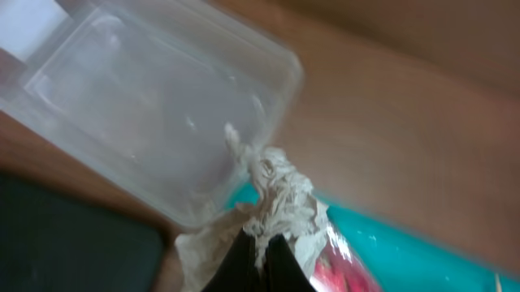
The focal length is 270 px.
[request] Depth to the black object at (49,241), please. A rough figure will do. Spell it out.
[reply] thirty centimetres
